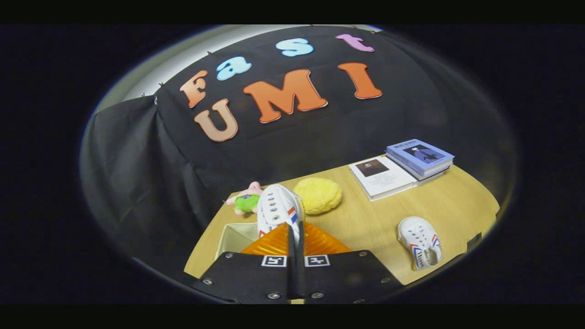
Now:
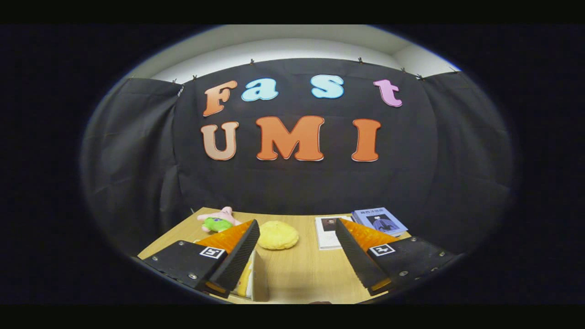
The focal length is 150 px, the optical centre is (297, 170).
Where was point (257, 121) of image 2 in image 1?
[245, 90]
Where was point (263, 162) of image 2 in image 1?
[269, 124]
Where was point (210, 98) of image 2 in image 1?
[188, 91]
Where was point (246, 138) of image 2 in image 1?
[241, 108]
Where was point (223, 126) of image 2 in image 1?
[213, 107]
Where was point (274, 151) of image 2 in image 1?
[275, 110]
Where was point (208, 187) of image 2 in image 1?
[226, 170]
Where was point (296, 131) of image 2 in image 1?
[287, 86]
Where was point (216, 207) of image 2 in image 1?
[244, 188]
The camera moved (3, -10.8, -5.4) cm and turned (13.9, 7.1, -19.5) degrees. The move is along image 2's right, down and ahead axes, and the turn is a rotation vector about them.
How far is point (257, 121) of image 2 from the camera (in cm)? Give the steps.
In image 1: (245, 90)
Lens distortion: too large to triangulate
Depth by eye ≈ 86.6 cm
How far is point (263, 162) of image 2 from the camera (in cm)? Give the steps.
In image 1: (269, 124)
Lens distortion: too large to triangulate
Depth by eye ≈ 91.7 cm
